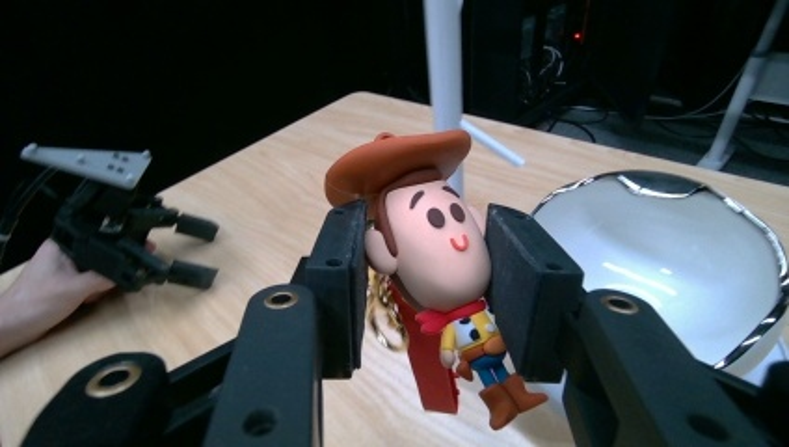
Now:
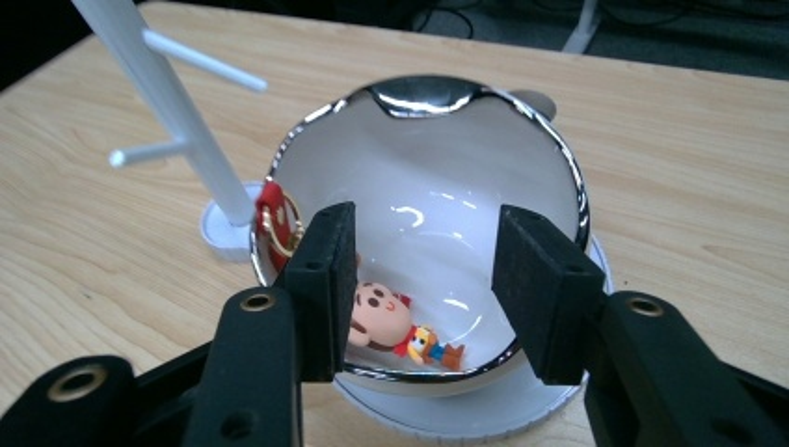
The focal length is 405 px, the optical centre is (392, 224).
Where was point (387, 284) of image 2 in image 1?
hidden
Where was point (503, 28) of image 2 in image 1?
[626, 145]
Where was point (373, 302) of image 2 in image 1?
hidden
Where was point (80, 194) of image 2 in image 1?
[318, 219]
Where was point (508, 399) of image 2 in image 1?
hidden
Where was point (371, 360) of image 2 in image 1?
hidden
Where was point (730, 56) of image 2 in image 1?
out of view
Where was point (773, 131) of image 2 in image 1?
out of view
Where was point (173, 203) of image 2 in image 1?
hidden
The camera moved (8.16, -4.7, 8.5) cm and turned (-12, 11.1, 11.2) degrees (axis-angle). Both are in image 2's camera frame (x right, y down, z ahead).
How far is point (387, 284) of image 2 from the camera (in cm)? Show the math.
Same point in image 1: hidden, so can't triangulate
Depth ≈ 20.2 cm
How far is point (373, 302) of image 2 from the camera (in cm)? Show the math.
Same point in image 1: hidden, so can't triangulate
Depth ≈ 17.3 cm
